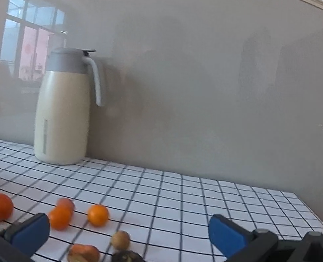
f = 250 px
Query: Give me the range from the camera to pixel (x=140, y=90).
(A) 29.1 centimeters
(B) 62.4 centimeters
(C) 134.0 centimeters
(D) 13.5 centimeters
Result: (B)
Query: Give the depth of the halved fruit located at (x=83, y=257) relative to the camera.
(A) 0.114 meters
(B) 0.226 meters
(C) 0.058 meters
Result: (B)
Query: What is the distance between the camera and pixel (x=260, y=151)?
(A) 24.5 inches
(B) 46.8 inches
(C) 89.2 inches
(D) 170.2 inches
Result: (A)
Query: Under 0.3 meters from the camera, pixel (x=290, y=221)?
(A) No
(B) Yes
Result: (A)
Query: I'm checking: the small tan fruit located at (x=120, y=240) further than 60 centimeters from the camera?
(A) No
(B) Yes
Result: (A)
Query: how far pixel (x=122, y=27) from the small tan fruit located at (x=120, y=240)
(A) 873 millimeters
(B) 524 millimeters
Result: (B)
